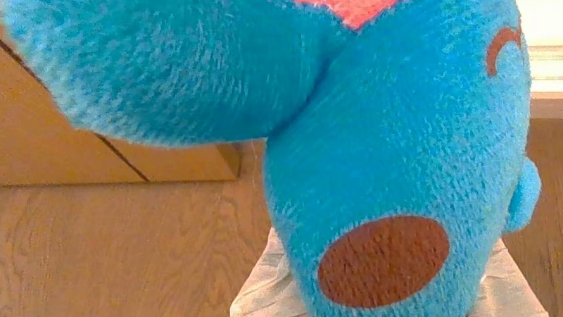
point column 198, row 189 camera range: 32 in
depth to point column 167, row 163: 30 in
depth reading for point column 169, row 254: 31 in
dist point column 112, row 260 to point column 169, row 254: 4 in
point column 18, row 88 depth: 24 in
